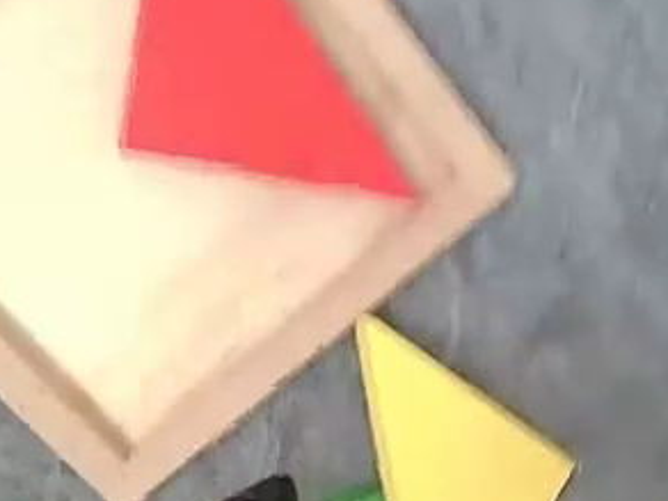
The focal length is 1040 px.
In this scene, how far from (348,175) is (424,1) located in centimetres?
4.4

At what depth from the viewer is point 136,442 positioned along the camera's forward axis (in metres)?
0.236

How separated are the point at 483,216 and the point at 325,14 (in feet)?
0.199

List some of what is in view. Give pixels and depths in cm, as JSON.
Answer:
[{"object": "yellow triangle", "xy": [456, 476], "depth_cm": 24.5}]

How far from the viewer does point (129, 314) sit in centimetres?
23.7

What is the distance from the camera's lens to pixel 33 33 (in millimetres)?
226

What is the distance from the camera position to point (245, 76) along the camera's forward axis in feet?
0.755

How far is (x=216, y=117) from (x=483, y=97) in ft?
0.211

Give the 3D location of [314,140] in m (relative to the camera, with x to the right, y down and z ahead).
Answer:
(-0.004, -0.024, 0.235)

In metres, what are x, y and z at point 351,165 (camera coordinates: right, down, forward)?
(0.004, -0.019, 0.236)

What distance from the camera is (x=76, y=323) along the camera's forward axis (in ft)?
0.772

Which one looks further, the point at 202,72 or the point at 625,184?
the point at 625,184

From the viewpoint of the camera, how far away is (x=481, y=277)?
0.255 m

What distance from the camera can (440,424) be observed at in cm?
24.2

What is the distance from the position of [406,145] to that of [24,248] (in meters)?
0.088

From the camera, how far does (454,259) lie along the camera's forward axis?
25.3 centimetres
